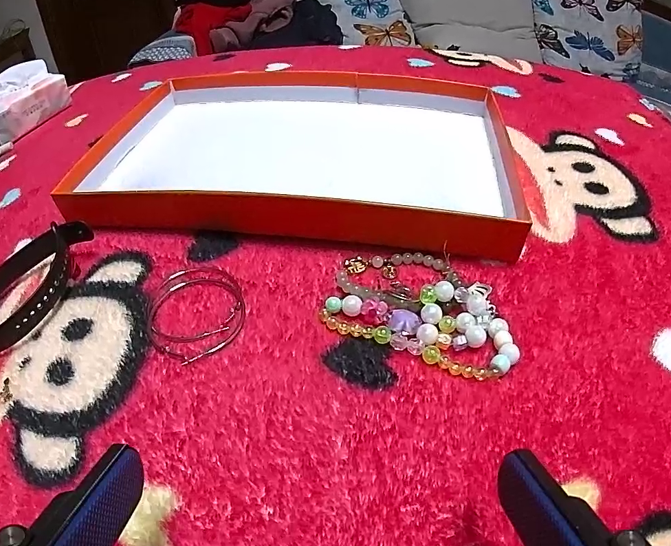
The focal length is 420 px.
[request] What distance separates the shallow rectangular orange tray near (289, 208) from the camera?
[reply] around 8.7 inches
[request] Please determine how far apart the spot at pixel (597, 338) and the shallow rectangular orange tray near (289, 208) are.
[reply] around 6.8 inches
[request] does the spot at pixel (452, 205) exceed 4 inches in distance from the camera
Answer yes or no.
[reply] yes
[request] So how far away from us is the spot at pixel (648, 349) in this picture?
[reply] around 6.7 inches
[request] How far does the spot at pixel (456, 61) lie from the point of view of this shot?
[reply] around 18.1 inches
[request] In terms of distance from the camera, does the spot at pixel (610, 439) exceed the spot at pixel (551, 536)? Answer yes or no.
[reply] yes
